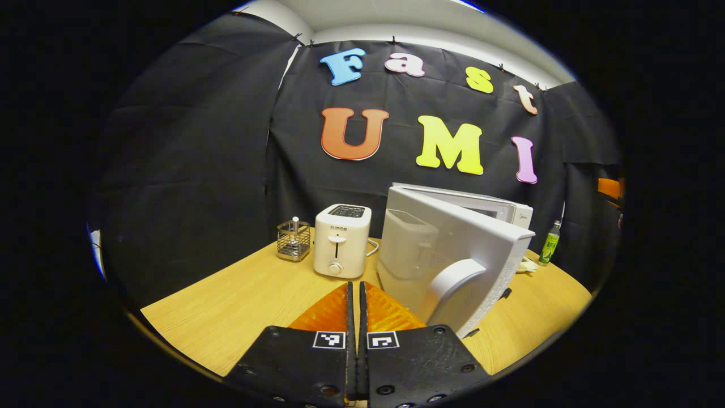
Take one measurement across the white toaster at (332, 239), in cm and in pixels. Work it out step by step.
Physical size: about 11.2 cm
Edges: (314, 237), (366, 244)
Size in the image = sqrt((366 - 314)^2 + (244 - 237)^2) = 52 px
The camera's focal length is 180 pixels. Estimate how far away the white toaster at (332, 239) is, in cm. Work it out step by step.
Distance = focal length * physical size / size in the image = 180 * 11.2 / 52 = 38.8 cm
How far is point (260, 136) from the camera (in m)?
0.722
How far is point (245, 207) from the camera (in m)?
0.721
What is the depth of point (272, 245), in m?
0.510
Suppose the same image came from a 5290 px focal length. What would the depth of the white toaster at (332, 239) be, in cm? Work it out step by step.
Distance = focal length * physical size / size in the image = 5290 * 11.2 / 52 = 1139.4 cm
